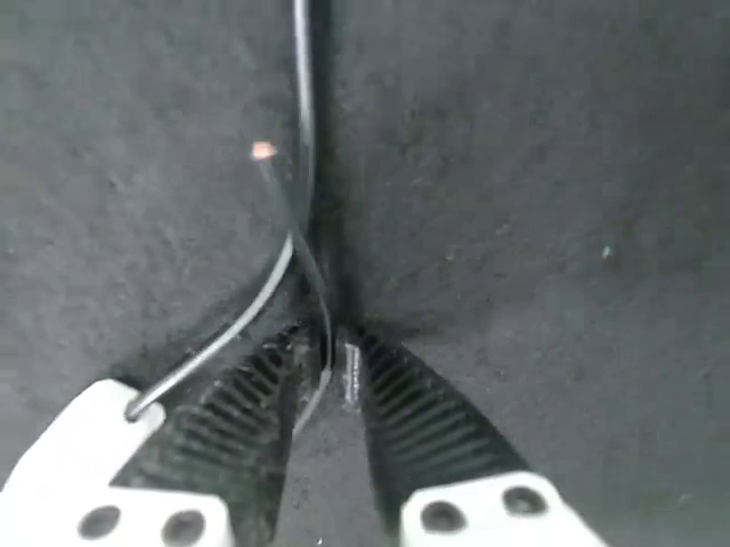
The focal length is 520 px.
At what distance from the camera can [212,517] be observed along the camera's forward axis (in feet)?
0.247

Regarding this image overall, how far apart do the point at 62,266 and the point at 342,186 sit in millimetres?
65

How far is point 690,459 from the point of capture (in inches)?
5.45

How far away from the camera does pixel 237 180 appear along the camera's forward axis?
102 mm

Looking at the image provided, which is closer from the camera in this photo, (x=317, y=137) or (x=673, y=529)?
(x=317, y=137)

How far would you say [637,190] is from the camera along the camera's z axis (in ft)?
0.327

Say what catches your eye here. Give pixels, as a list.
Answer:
- thin cable (305, 113)

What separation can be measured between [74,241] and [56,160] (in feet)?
0.059

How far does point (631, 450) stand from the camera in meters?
0.137

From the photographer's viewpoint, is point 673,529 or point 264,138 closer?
point 264,138

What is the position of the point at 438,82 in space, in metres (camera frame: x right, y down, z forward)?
(0.014, -0.032, 0.091)

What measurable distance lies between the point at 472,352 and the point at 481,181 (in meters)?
0.043

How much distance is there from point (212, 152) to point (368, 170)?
0.098 feet

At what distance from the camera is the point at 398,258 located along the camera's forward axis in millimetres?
110

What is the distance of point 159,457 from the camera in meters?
0.087

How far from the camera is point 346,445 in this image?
0.460 ft

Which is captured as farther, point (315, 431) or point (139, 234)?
point (315, 431)

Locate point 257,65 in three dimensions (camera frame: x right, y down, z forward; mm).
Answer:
(-18, -35, 90)
